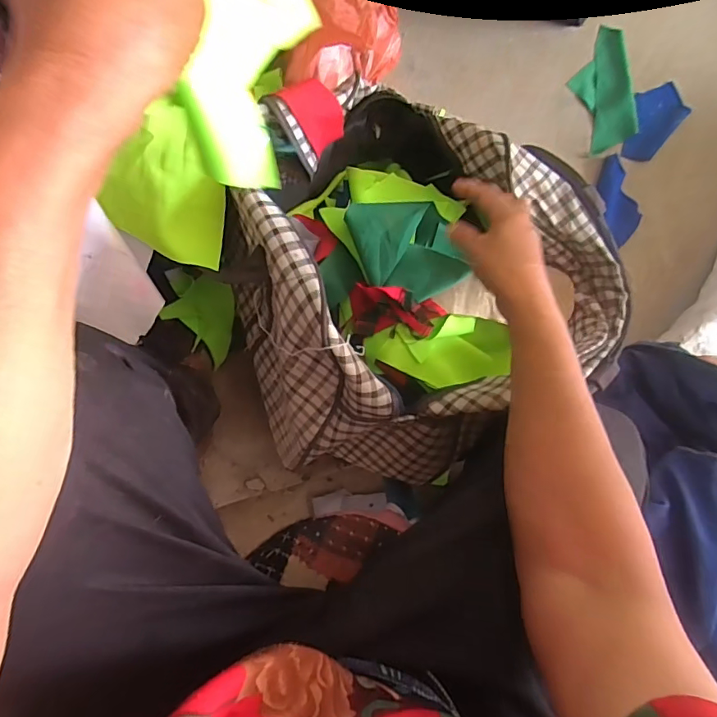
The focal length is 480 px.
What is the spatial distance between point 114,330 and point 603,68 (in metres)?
0.79

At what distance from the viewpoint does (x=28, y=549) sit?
194 millimetres

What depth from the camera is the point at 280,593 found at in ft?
1.07

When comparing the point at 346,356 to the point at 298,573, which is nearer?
the point at 346,356

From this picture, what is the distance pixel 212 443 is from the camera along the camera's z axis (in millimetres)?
625

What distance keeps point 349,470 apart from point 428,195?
1.394 feet

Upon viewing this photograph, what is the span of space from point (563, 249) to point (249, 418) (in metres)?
0.44

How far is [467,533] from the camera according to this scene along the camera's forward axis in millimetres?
360

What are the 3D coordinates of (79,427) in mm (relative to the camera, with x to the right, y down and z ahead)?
(-132, 33, 225)

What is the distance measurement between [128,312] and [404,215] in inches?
12.45

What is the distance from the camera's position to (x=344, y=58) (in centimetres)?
59.3

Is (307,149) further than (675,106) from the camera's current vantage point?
No

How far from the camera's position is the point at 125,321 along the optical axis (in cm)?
51.8

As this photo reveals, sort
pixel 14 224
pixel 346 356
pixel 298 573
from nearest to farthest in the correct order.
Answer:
pixel 14 224 → pixel 346 356 → pixel 298 573

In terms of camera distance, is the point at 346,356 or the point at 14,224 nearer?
the point at 14,224

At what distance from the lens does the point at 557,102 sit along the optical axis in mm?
725

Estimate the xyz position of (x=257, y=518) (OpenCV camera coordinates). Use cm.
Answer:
(-15.5, 24.6, 73.0)

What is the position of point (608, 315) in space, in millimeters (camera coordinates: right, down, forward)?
(278, -48, 529)

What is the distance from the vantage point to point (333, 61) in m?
0.59

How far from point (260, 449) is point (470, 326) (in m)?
0.32

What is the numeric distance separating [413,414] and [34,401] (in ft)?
1.08

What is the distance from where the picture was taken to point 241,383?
24.98 inches

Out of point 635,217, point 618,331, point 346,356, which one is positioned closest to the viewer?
point 346,356
